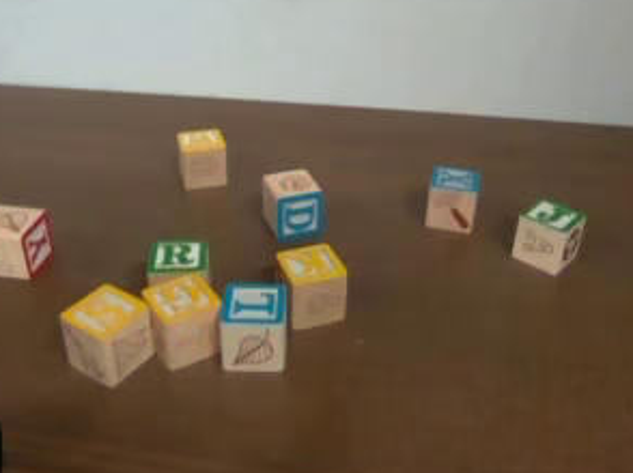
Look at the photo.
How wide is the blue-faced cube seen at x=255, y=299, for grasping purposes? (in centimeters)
3.0
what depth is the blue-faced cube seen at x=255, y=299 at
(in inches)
13.4
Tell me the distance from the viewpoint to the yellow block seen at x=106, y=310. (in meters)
0.332
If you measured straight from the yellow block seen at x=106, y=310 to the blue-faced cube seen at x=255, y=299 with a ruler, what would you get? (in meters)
0.071
